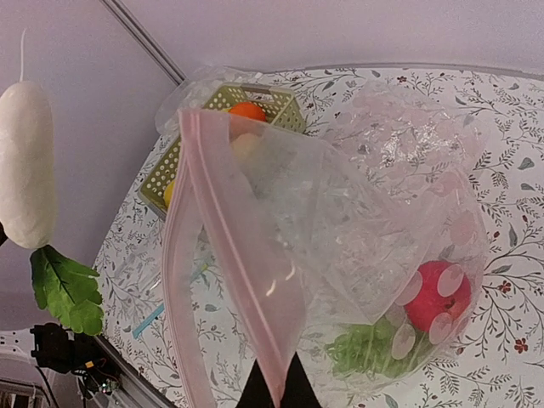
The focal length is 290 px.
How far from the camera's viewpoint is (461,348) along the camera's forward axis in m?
0.255

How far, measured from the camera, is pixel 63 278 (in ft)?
0.641

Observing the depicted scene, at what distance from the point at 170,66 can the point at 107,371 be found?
0.814m

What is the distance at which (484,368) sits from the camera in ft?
0.753

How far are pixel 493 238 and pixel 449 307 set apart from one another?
126 mm

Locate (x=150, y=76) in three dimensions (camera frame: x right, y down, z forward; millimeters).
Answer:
(-361, -370, 749)

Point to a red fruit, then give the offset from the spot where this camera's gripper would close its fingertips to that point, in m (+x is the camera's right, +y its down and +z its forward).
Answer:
[438, 297], offset (0.165, 0.044, 0.156)

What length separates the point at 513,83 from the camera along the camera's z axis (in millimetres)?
360

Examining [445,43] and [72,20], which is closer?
[445,43]

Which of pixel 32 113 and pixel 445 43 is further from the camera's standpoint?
pixel 445 43

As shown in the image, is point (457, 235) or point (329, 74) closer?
point (457, 235)

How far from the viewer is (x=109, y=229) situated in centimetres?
71.0

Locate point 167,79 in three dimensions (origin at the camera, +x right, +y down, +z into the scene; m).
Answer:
(-0.326, -0.379, 0.801)

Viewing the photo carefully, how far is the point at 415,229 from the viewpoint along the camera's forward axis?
13.32 inches

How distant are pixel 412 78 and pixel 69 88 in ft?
2.521

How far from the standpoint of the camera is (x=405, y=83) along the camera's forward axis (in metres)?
0.465

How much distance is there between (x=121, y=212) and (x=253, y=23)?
0.558 metres

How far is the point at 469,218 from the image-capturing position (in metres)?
0.309
